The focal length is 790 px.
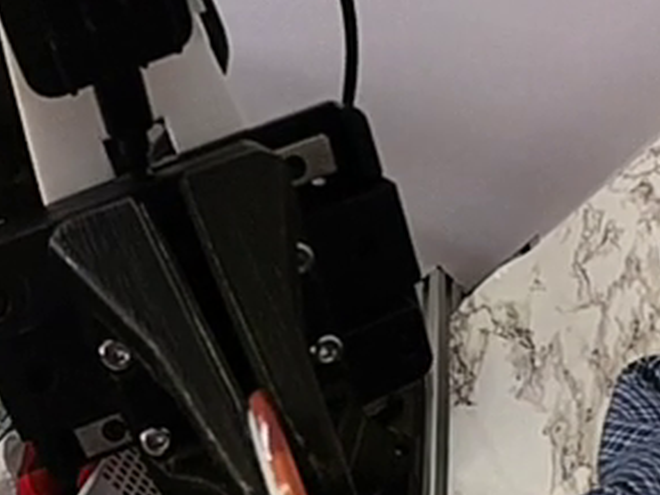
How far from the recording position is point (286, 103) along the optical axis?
0.599 m

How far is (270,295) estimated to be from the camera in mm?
125

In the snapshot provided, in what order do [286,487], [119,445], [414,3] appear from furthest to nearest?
1. [414,3]
2. [119,445]
3. [286,487]

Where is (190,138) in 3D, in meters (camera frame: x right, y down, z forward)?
(-0.032, -0.025, 0.178)

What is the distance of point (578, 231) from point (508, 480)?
0.191m

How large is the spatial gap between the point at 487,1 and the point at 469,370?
0.263 meters

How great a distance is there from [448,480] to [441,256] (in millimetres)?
246

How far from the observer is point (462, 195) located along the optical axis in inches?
24.67

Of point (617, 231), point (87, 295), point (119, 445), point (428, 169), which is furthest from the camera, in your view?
point (428, 169)

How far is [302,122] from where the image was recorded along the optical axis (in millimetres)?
183

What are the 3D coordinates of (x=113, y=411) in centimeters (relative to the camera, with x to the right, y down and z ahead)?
(-5.0, 3.8, 17.6)

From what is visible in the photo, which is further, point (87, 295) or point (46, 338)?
point (46, 338)

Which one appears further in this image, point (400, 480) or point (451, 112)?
point (451, 112)

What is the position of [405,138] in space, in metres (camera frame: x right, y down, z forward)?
(0.059, -0.085, 0.610)

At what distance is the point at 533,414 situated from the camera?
1.410 ft

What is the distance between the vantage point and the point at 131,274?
13.3 cm

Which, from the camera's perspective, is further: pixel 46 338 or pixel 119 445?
pixel 119 445

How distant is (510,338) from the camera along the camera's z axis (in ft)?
1.648

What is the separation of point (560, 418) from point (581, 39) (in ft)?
0.948

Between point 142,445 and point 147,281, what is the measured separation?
4.3cm

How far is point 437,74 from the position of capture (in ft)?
1.895

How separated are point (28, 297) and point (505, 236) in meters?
0.528

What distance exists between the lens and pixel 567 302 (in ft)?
1.558
